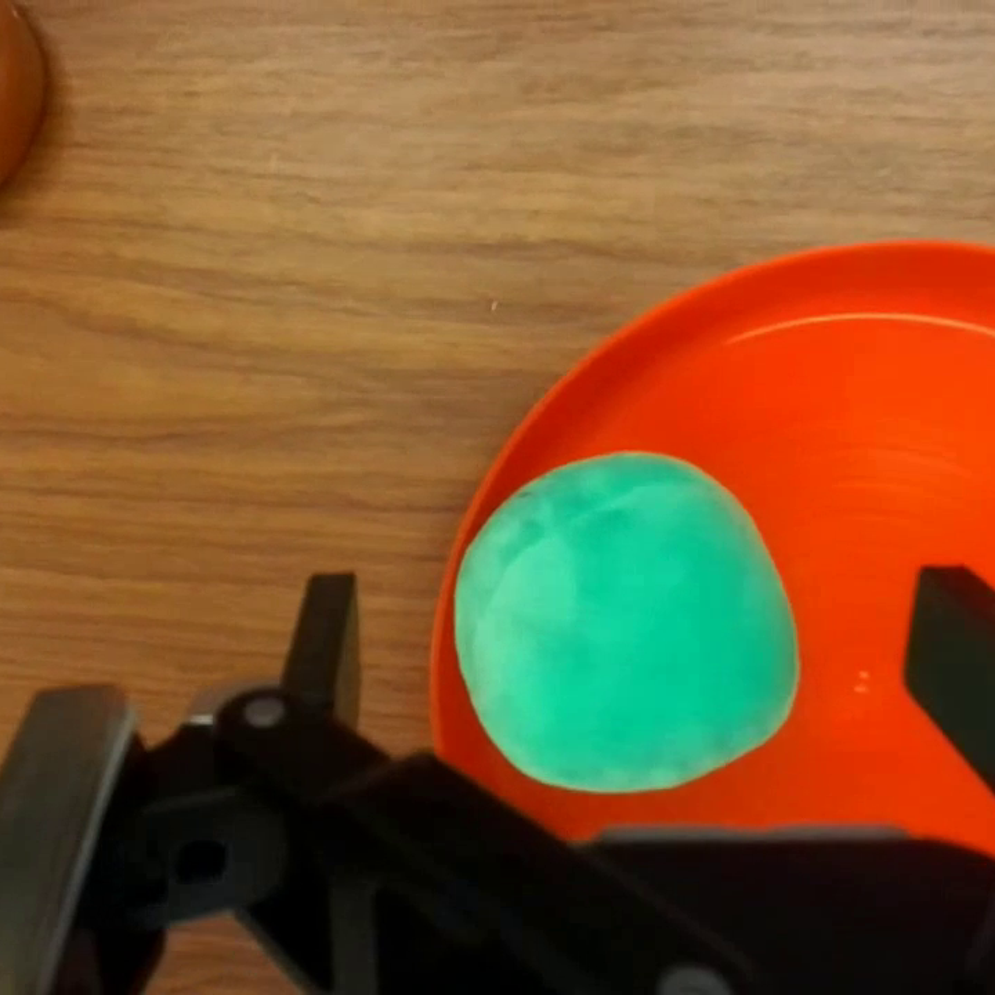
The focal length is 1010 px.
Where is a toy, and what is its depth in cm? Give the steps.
Position in the image: (630, 622)
Opposite edges: (564, 466), (677, 787)
Apparent span = √((677 - 564)² + (787 - 466)²) = 340 px
Actual span ≈ 6.9 cm
Distance from the camera = focal length · actual span / apparent span = 1010 · 6.9 / 340 = 20.5 cm
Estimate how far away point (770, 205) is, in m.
0.233
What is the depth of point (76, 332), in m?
0.254
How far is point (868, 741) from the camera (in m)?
0.239
